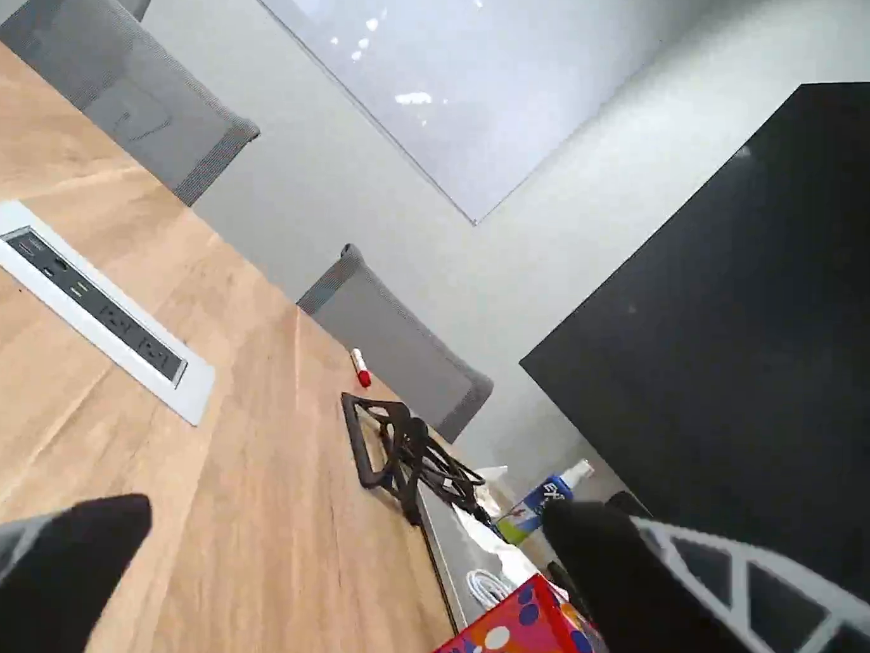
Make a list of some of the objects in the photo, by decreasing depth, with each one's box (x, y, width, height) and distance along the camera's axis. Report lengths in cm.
- gray mesh chair: [298, 245, 196, 196]; 120.3 cm
- table power outlet: [2, 228, 184, 157]; 50.4 cm

